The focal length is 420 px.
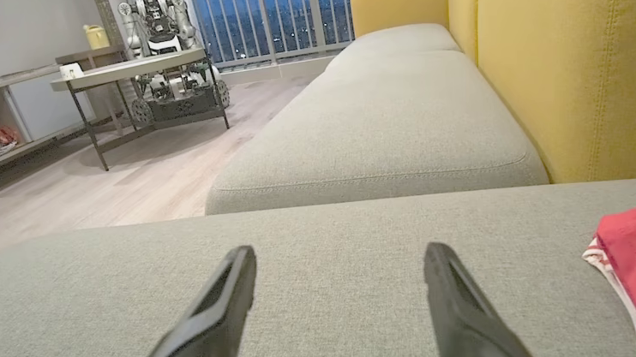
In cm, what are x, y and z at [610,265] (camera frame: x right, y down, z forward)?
(18.4, 5.5, 25.3)

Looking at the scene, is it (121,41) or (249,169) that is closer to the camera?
(249,169)

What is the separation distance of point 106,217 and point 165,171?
439 mm

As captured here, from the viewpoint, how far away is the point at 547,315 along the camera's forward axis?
0.249m

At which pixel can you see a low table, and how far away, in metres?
[135, 72], 2.096 metres

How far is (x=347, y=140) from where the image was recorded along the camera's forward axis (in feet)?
2.391

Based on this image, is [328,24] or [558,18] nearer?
[558,18]

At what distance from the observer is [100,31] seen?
10.010ft

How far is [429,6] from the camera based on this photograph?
2.629 metres

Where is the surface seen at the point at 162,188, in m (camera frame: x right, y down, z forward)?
(-0.652, 0.047, 1.806)

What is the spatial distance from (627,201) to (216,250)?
0.388 m

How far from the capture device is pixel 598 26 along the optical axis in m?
0.498

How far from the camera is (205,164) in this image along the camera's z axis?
2006mm

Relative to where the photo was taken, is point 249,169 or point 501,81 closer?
point 249,169

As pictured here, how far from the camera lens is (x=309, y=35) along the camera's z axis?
401.2 centimetres

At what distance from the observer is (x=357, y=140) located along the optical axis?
72.1 cm

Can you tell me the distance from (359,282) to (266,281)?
0.079 metres

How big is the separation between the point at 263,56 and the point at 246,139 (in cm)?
211.0
